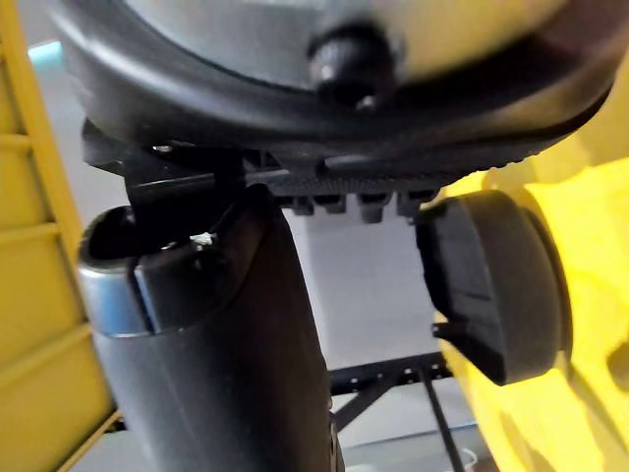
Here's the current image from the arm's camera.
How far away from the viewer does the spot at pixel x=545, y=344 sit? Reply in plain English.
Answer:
6.8 inches, roughly.
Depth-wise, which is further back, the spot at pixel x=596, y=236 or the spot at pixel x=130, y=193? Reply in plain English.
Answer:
The spot at pixel x=596, y=236 is farther.
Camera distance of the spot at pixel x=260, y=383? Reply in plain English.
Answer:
Around 2.5 inches.
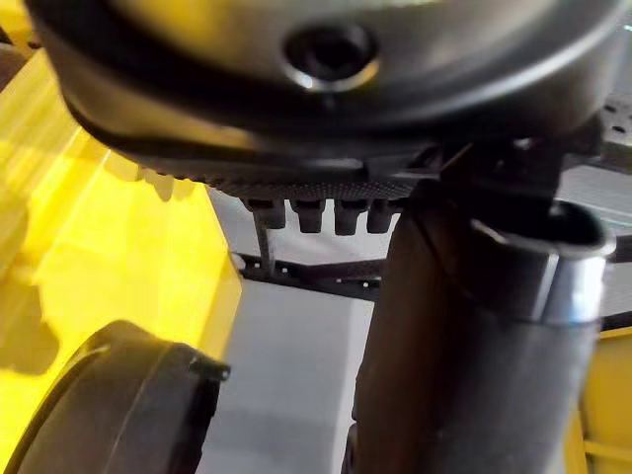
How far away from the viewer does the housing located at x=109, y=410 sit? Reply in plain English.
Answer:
4.6 inches, roughly.
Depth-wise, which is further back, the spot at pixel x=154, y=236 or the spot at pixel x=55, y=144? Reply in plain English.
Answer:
The spot at pixel x=154, y=236 is farther.
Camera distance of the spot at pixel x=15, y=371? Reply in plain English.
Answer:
Around 4.4 inches.
